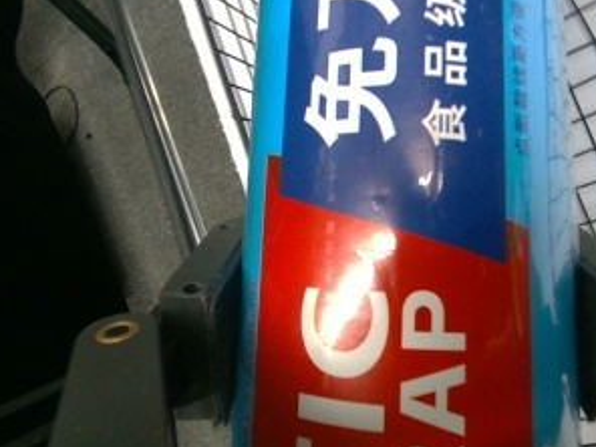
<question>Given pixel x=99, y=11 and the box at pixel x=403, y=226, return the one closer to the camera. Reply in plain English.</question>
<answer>Pretty sure it's the box at pixel x=403, y=226.</answer>
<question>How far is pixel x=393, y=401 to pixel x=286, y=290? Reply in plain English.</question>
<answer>Best guess: 0.022m.</answer>
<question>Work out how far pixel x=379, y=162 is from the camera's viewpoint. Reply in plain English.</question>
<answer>Pixel x=379, y=162 sits about 0.063m away.</answer>
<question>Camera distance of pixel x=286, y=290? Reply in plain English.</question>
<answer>0.068m from the camera.</answer>
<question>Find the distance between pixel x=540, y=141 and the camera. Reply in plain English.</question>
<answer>The depth is 0.063m.</answer>
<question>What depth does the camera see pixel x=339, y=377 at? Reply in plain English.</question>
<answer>Approximately 0.063m.</answer>
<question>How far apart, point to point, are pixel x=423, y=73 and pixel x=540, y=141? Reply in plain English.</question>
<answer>The distance is about 0.021m.</answer>
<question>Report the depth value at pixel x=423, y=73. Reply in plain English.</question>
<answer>The camera is 0.063m from pixel x=423, y=73.</answer>
